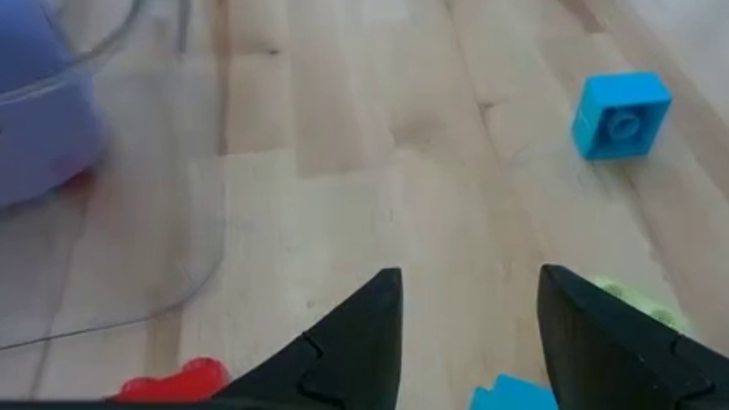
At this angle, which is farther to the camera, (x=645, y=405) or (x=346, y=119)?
(x=346, y=119)

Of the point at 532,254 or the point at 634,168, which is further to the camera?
the point at 634,168

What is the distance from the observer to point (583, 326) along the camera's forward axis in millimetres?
78

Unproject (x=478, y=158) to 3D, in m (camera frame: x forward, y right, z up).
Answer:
(0.234, 0.051, 0.021)

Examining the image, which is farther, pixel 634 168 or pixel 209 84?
pixel 209 84

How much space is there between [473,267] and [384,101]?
0.334 feet

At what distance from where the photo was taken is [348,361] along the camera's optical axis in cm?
6.7

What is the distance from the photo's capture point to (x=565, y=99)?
0.254 metres

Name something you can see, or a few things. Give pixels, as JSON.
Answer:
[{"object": "light green block", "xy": [631, 302]}]

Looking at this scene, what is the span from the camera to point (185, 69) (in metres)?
0.286

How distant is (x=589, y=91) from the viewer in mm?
215

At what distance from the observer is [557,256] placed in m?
0.200

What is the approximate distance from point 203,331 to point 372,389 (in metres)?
0.131

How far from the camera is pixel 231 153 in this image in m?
0.246

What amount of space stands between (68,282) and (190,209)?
5.0 centimetres

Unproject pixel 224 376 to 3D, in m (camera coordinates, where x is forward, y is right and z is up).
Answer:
(0.153, -0.038, -0.047)

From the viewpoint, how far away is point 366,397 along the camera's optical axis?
0.071 m

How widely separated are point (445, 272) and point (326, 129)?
0.094m
